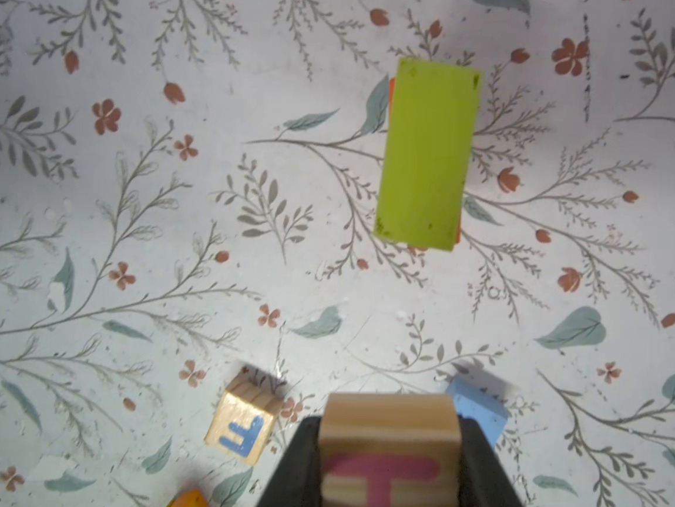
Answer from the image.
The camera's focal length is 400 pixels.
In standard pixel coordinates, does the green block at (435, 99) have a smaller x-coordinate than the natural-wood cube at (247, 413)?
(1) yes (2) no
2
Taking horizontal pixel position as a number rising toward the right, does the natural-wood cube at (247, 413) score higher than the blue block at (474, 403)?
(1) no (2) yes
1
Were both items moved onto the same ray from the camera without changing their distances, which would be the occluder, the green block at (435, 99) or the natural-wood cube at (247, 413)?
(1) the natural-wood cube (2) the green block
2
After exchanging the positions of the natural-wood cube at (247, 413) and the green block at (435, 99), would the camera see the green block at (435, 99) as the more distant of the two?
(1) yes (2) no
1
